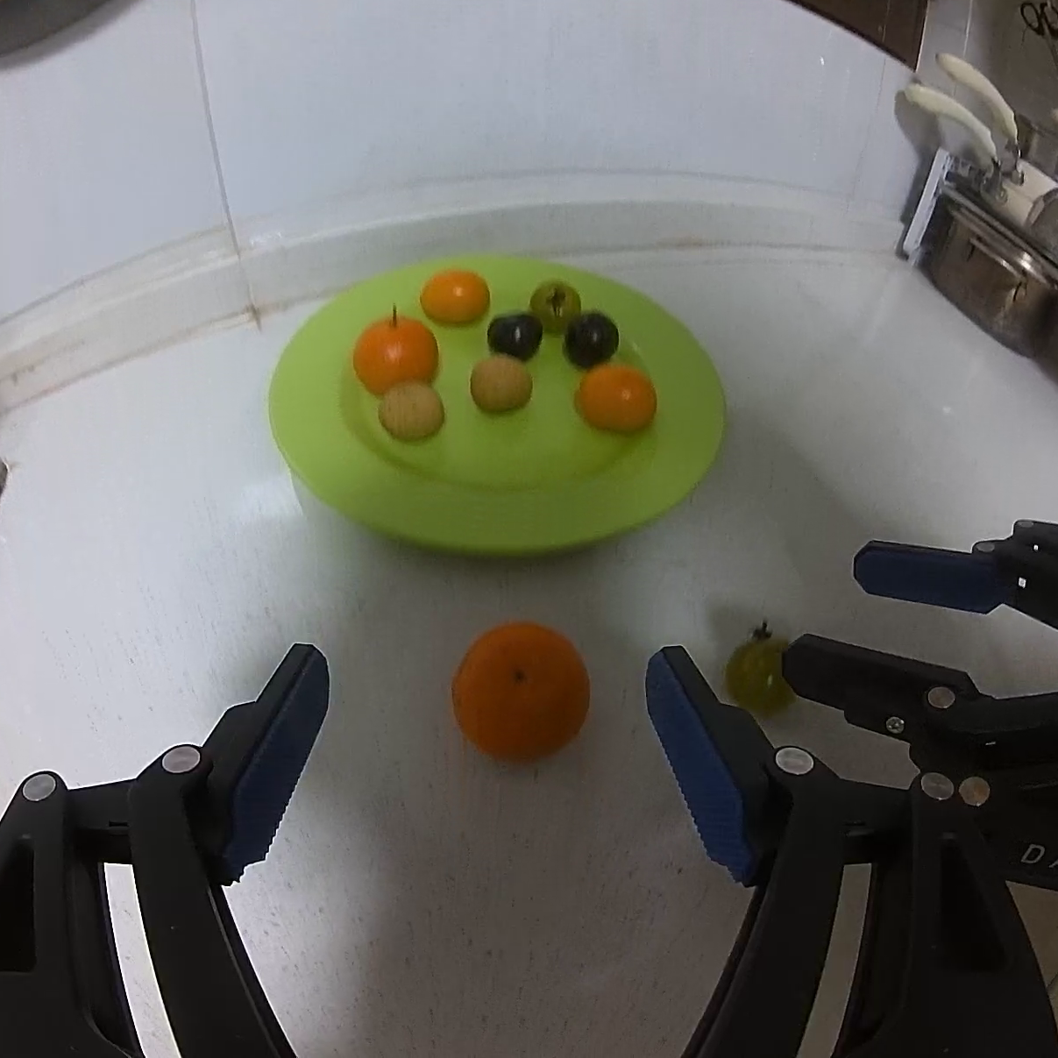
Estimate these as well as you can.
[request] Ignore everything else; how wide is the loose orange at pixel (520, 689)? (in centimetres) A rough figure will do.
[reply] 4 centimetres.
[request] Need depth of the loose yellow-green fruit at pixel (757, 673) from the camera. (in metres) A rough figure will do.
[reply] 0.15 metres.
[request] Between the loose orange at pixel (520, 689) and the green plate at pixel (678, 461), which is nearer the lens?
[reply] The loose orange.
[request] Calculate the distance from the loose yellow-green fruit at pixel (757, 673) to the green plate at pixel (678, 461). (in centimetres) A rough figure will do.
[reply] 10 centimetres.
